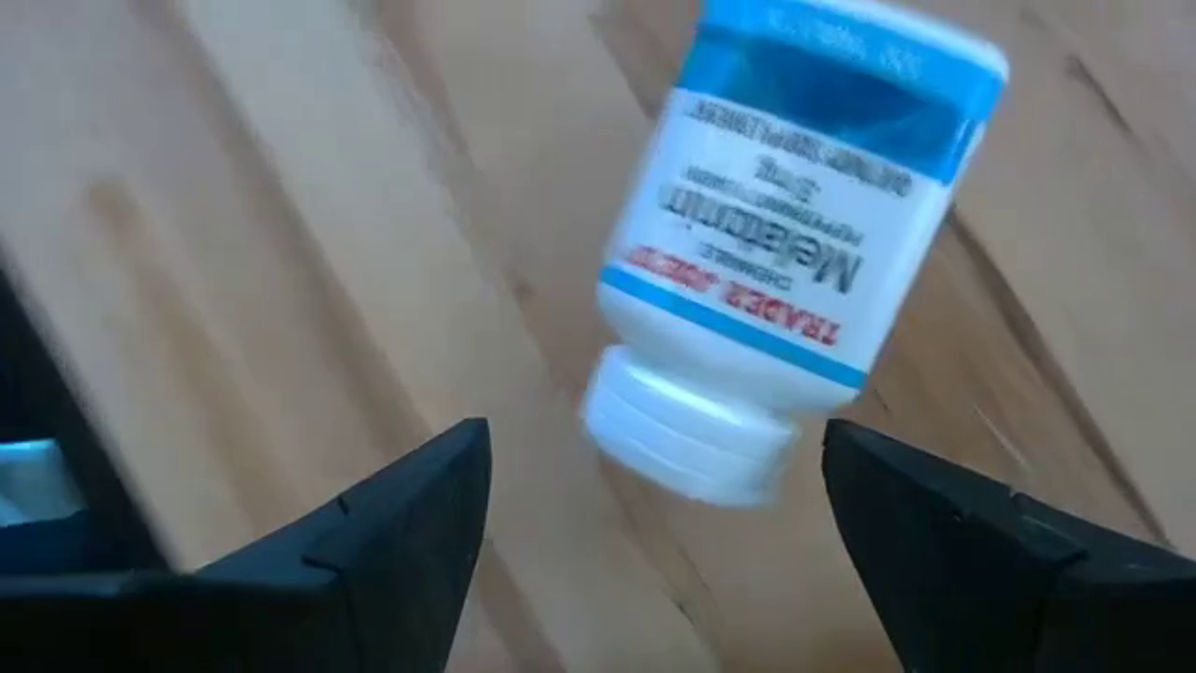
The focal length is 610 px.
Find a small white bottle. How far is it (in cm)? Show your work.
Position in the image: (825, 114)
Edge pixels: (637, 187), (904, 296)
Span in pixels = √((904 − 637)² + (296 − 187)²) = 288 px
Physical span ≈ 4.8 cm
Distance from the camera = focal length × physical span ÷ span in pixels = 610 × 4.8 ÷ 288 = 10.2 cm
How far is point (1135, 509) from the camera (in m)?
0.13
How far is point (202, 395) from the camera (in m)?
0.18
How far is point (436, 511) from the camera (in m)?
0.08
